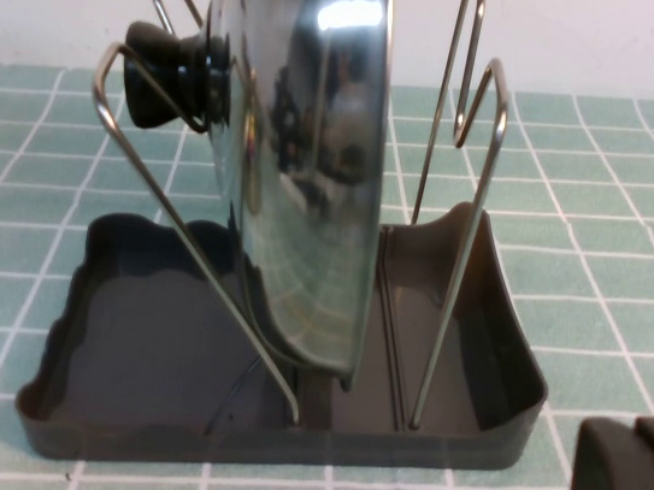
[INFO] larger camera distance the surface at column 510, row 147 or the dark grey rack at column 269, row 441: The surface at column 510, row 147.
[INFO] the surface at column 5, row 430 camera range: 297 mm.
[INFO] the surface at column 208, row 347 range from camera: 344 mm.
[INFO] farther one between the surface at column 451, row 198 and the surface at column 234, row 484: The surface at column 451, row 198.
[INFO] camera range to the surface at column 375, row 407: 325 mm.
[INFO] the surface at column 413, row 213 depth estimate: 454 mm.
